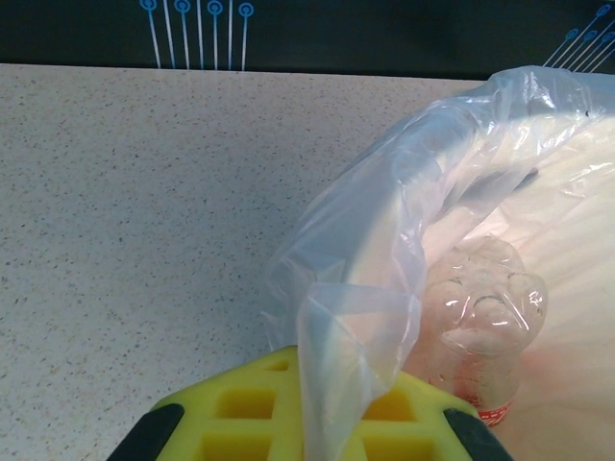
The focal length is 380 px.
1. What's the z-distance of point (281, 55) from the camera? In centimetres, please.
51.2 centimetres, roughly.
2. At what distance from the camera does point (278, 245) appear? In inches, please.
It's 16.3 inches away.
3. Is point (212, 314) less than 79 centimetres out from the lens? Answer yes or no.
yes
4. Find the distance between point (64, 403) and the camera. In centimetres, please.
About 31.1 centimetres from the camera.
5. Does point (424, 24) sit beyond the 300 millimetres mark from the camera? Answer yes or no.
yes
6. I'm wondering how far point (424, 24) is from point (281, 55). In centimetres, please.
Around 20.1 centimetres, point to point.
